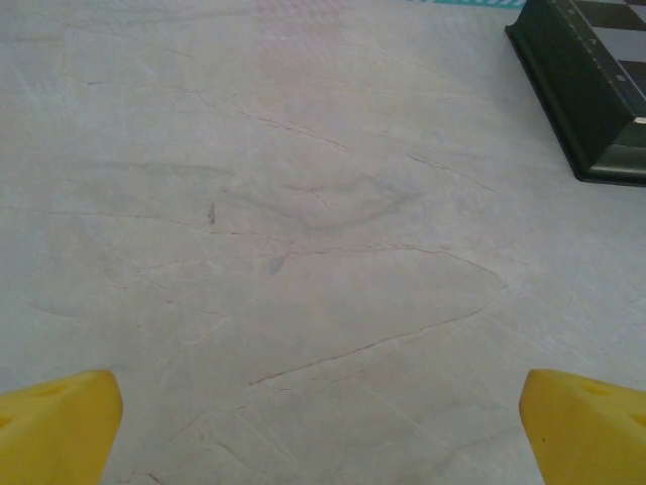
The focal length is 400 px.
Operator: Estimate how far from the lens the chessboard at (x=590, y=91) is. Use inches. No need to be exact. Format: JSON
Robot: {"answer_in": 9}
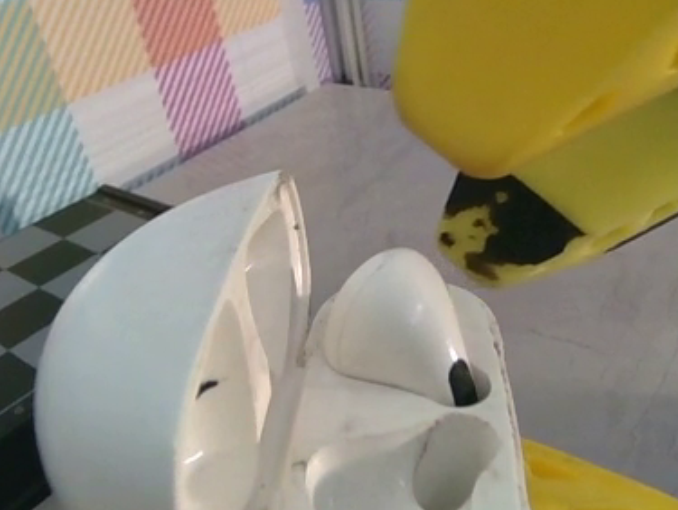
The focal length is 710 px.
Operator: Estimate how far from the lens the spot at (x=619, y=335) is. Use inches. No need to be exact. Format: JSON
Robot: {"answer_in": 14}
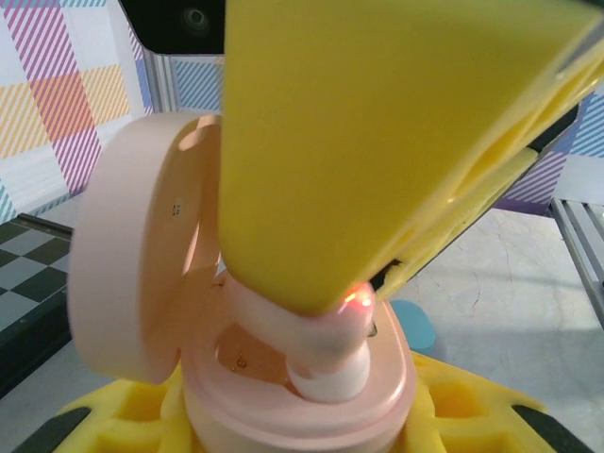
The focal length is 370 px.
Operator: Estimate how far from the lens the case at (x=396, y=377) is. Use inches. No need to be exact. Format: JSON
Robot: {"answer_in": 2}
